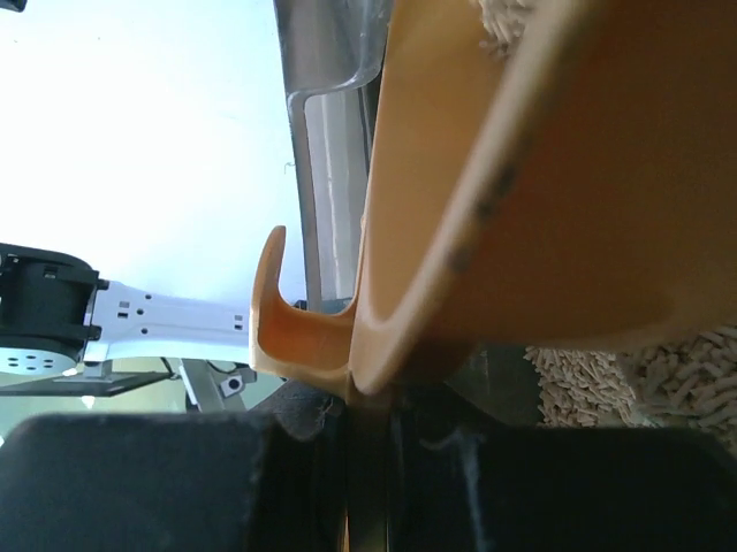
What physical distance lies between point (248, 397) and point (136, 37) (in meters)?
0.846

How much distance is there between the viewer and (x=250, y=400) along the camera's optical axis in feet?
3.784

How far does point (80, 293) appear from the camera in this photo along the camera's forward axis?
387 millimetres

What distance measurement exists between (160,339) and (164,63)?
0.387m

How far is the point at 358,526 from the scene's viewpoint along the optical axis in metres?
0.088

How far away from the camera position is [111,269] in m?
0.791

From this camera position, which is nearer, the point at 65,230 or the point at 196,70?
the point at 196,70

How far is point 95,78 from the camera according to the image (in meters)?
0.582

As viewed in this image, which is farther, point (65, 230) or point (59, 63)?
point (65, 230)

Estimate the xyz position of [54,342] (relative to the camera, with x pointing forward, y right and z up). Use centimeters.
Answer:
(35.7, -25.5, -5.3)

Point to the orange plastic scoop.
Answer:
(519, 194)

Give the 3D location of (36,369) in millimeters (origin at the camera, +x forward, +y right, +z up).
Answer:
(364, -275, -77)

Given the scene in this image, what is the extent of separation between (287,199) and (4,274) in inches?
17.20

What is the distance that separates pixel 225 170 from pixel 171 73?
156 millimetres

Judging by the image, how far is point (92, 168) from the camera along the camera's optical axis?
0.663 meters

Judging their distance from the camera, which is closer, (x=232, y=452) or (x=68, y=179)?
(x=232, y=452)

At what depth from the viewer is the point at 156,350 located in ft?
1.368

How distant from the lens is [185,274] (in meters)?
0.824
